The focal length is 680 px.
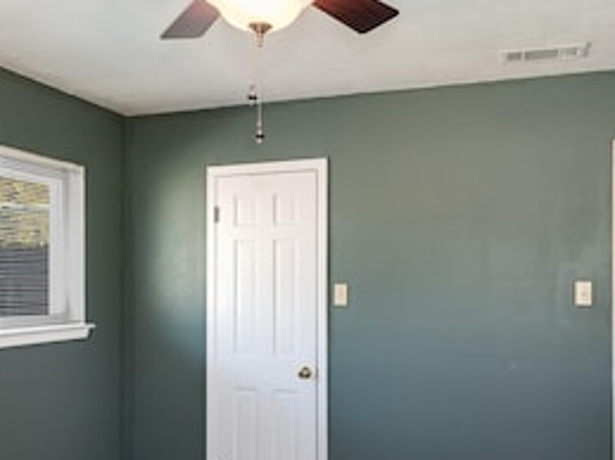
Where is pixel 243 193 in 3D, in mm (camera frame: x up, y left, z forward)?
(200, 374, 3856)

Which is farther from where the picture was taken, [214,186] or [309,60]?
[214,186]

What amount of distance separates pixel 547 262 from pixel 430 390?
2.80ft

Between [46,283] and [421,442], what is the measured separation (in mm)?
2122

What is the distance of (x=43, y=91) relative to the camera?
3.40 m

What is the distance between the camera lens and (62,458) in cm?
341

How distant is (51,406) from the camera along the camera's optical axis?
334 cm

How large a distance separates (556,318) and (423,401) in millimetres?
768

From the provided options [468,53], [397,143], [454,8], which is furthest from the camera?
[397,143]

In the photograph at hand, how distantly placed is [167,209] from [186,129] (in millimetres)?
484

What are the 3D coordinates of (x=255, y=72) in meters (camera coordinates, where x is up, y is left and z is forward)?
(0.74, 0.26, 3.28)

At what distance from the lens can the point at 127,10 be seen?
8.17ft

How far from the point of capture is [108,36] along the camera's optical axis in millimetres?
2736

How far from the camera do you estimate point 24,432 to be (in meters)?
3.15

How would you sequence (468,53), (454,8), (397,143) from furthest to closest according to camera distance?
(397,143) > (468,53) > (454,8)

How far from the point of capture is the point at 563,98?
3387mm

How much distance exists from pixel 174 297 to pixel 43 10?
1.90 metres

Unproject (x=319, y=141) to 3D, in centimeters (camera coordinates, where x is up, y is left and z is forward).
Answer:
(47, -5, 374)

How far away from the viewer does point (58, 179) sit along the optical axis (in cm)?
360

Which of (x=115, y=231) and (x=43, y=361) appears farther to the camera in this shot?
(x=115, y=231)

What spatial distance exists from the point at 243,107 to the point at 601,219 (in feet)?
6.42

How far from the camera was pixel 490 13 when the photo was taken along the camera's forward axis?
2.60 metres
